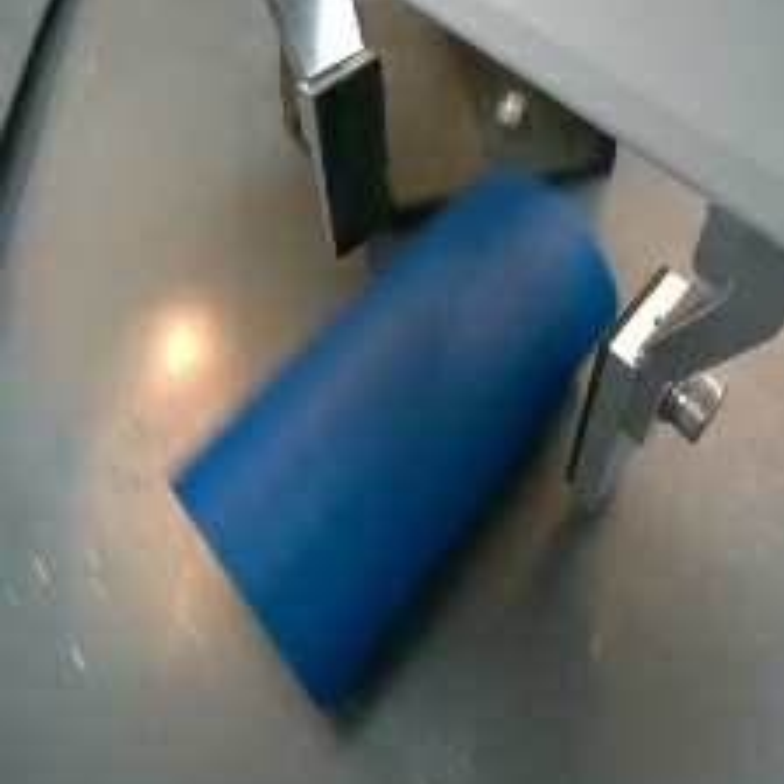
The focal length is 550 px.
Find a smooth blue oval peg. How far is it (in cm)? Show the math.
Location: (330, 498)
Endpoints: (245, 597), (594, 243)
Size in pixels = sqrt((594 - 245)**2 + (597 - 243)**2) = 497 px
Physical size ~ 9.7 cm
Distance = focal length * physical size / size in pixels = 550 * 9.7 / 497 = 10.7 cm
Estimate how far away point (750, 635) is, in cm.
11.9
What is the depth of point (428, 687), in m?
0.120
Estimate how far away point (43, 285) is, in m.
0.189
